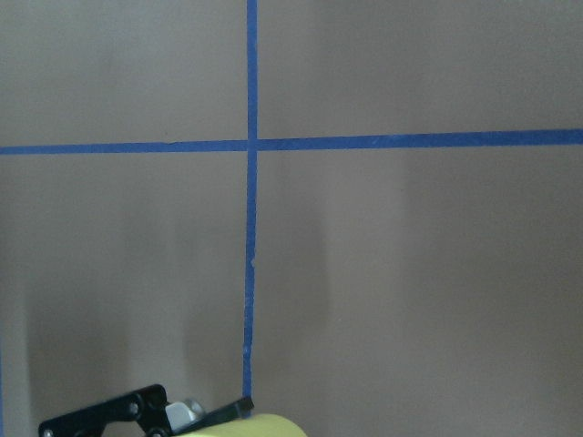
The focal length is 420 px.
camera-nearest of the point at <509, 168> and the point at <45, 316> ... point at <509, 168>
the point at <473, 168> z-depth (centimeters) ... 29
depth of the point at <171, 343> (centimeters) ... 43
